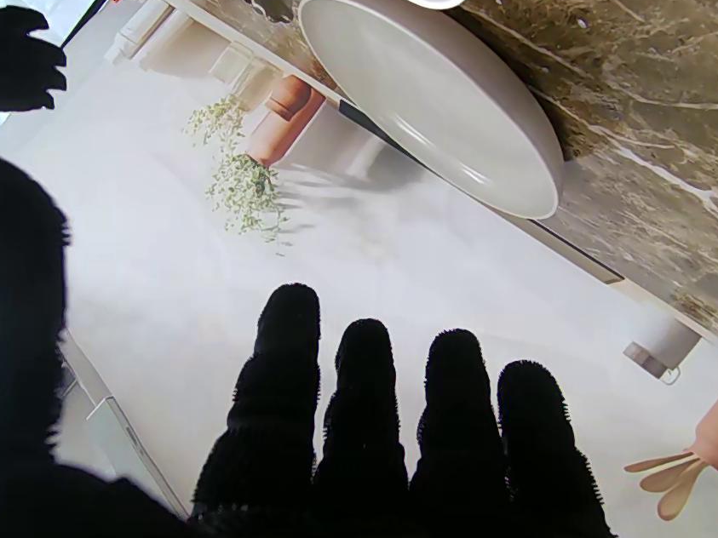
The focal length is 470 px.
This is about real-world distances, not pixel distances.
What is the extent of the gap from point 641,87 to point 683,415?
0.482m

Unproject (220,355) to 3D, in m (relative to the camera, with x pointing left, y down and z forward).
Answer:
(0.222, 0.138, 0.731)

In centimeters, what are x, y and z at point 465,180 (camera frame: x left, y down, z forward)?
(-10.2, -8.6, 45.8)

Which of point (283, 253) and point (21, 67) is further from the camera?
point (283, 253)

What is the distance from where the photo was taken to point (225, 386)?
71.7 centimetres

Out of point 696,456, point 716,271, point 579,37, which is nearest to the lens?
point 579,37

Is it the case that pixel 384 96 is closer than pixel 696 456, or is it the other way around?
pixel 384 96

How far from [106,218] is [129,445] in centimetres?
42.3

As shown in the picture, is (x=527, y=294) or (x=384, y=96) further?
(x=527, y=294)

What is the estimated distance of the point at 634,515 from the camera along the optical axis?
1.797ft

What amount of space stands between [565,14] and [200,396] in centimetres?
68.8

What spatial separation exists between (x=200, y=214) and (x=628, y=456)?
2.366 ft

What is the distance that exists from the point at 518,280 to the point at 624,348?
150mm

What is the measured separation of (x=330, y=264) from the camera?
72.6 cm

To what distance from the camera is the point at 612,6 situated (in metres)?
0.200

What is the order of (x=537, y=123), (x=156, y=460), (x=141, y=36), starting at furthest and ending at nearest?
(x=141, y=36) → (x=156, y=460) → (x=537, y=123)

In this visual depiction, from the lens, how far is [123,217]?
0.848 metres

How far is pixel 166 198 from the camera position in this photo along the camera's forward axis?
832mm

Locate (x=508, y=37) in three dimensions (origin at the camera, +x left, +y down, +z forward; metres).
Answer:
(-0.085, -0.132, 0.270)

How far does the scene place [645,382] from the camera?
1.894 ft

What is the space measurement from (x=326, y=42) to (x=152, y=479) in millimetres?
643

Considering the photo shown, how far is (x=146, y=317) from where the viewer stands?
0.783m

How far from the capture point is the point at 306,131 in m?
0.791
